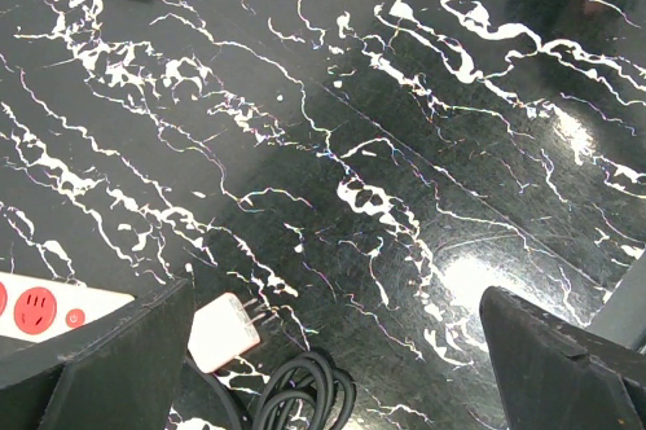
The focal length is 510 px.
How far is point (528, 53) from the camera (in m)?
0.386
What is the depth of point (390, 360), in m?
0.361
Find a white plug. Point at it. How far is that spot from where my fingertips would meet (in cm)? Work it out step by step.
Where the fingertips would meet: pixel (337, 297), depth ~ 14.9 cm
White plug: pixel (225, 333), depth ~ 35.7 cm
Forward = object depth - fingertip depth = 35.7 - 14.9 = 20.8 cm
Right of the fingertips ~ -8.1 cm
Down from the fingertips ~ 5.3 cm
Total distance = sqrt(forward**2 + right**2 + down**2) = sqrt(20.8**2 + (-8.1)**2 + 5.3**2) = 22.9 cm
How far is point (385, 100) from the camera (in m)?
0.398
